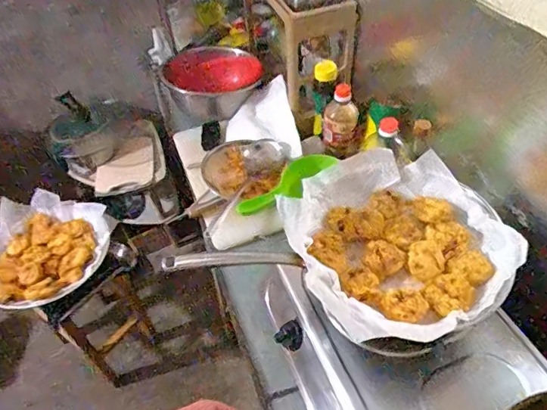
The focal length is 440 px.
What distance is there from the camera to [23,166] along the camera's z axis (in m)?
1.638

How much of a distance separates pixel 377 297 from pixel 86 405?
1.336 m

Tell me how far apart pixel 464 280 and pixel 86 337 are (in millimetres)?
1453

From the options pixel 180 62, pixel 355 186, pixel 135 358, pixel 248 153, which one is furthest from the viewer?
pixel 135 358

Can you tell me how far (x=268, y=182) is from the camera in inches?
42.07

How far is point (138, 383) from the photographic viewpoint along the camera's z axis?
1.551m

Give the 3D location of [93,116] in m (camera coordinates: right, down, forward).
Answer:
(-0.646, -0.317, 1.569)

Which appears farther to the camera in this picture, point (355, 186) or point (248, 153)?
point (248, 153)

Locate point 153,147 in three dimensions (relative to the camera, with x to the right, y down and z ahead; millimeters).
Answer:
(-469, -227, 1717)

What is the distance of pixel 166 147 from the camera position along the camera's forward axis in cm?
164.0

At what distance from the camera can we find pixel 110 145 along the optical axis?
165.5 centimetres

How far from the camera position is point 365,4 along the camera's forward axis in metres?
1.104

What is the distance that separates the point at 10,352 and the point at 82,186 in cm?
69.6

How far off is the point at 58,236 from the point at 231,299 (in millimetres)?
665

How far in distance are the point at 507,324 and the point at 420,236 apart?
20.2 cm

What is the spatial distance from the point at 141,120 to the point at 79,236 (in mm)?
531

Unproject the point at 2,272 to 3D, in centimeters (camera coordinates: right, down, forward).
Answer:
(-75.5, 18.9, 121.5)

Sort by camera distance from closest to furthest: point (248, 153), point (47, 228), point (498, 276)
point (498, 276) → point (248, 153) → point (47, 228)

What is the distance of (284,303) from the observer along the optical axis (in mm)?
864

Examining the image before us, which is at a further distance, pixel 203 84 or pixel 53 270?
pixel 203 84

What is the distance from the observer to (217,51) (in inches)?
58.95

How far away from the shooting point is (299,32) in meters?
1.127

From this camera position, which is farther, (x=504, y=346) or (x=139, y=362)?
(x=139, y=362)
